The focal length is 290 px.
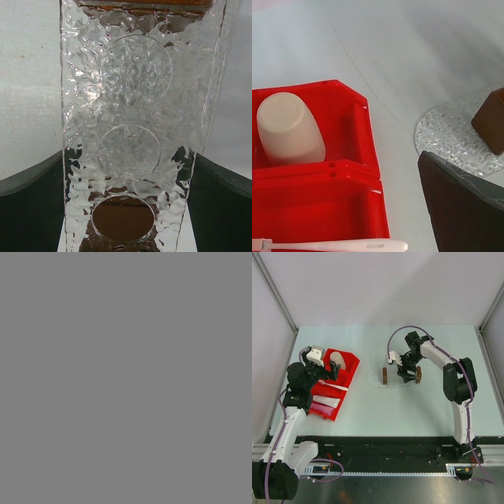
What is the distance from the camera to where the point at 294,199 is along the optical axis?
1.092 feet

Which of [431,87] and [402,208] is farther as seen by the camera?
[431,87]

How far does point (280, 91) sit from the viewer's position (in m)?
0.37

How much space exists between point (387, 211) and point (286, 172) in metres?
0.14

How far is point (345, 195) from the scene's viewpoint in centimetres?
34.8

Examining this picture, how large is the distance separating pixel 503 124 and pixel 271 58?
36.7 cm

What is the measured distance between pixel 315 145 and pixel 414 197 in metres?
0.14

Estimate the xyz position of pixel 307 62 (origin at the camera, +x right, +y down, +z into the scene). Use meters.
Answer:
(-0.118, -0.106, 0.470)

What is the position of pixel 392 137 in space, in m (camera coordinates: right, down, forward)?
(0.020, 0.016, 0.412)

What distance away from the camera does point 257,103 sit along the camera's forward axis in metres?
0.37

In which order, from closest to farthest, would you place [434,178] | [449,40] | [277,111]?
[434,178], [277,111], [449,40]

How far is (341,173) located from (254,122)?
16.3 cm

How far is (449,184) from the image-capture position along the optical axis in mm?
115

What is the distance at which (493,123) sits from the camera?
0.39m

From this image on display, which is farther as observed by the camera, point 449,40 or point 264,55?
point 449,40

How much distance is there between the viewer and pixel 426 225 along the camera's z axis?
354 mm

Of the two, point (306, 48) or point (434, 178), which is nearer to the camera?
point (434, 178)

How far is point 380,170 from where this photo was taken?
1.263 ft

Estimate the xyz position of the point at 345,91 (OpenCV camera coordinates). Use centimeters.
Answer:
(-4.6, -4.7, 39.0)

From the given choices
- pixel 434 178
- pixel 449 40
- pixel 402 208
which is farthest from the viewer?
pixel 449 40

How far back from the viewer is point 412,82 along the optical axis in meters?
0.46

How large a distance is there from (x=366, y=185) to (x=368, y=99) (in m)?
0.16

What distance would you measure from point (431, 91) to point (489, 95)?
0.321 ft
